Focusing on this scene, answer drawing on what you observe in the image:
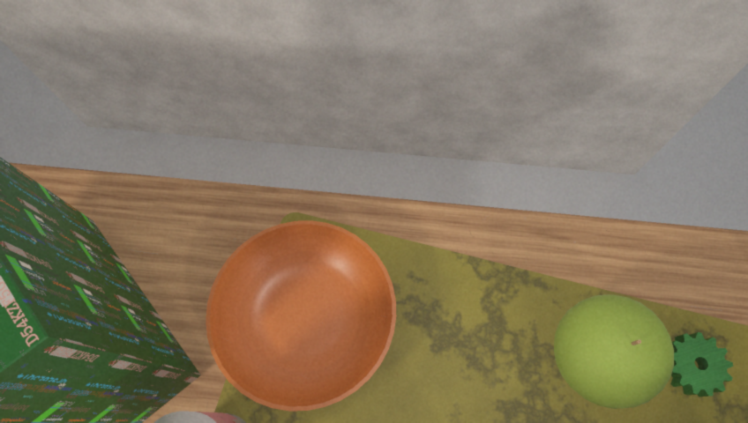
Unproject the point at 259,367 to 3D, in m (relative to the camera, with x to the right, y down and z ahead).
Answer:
(-0.088, 0.120, 0.429)

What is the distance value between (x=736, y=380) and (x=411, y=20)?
22.81 inches

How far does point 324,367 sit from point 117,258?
197mm

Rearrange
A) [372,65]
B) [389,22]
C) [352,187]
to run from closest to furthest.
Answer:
[389,22]
[372,65]
[352,187]

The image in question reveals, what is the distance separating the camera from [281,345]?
0.441 meters

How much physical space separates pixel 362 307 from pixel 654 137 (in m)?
0.786

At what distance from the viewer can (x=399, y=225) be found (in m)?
0.480

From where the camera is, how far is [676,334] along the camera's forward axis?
0.443 metres

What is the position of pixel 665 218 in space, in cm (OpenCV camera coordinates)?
(58.3, 1.5, 111.2)

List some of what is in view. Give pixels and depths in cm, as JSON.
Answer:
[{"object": "bowl", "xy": [301, 315], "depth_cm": 44.9}]

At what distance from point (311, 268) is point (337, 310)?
0.137 ft

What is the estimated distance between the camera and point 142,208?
490 mm

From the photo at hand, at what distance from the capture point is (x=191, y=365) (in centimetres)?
43.4

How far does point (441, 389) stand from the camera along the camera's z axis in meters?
0.431

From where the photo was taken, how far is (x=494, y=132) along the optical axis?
104.9 cm

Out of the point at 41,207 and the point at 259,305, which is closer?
the point at 41,207

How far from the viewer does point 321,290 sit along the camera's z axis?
17.98 inches

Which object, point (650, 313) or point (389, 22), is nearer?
point (650, 313)
